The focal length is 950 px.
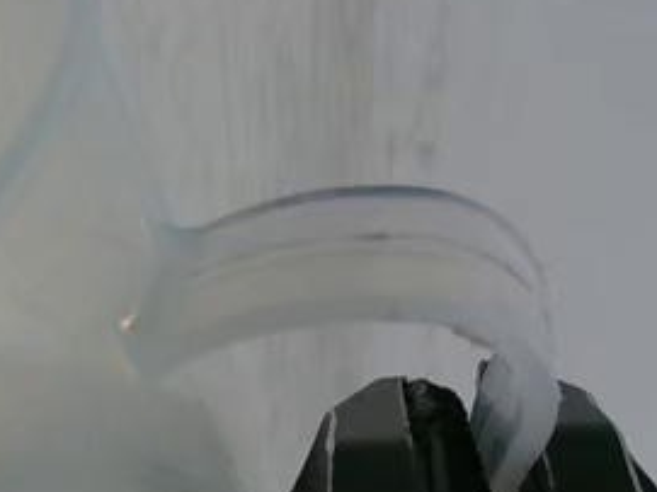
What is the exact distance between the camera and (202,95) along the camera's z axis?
62.4 cm

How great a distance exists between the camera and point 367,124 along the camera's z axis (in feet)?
1.992

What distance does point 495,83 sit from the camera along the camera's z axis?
0.570 metres

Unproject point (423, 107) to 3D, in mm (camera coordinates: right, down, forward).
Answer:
(58, -84, 592)

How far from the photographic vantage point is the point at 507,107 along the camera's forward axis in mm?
573

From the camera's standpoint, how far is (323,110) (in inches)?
24.03

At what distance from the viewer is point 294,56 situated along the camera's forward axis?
59.8cm

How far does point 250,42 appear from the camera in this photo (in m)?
0.600

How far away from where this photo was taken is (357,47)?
1.923ft

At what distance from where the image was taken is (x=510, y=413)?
0.075 meters
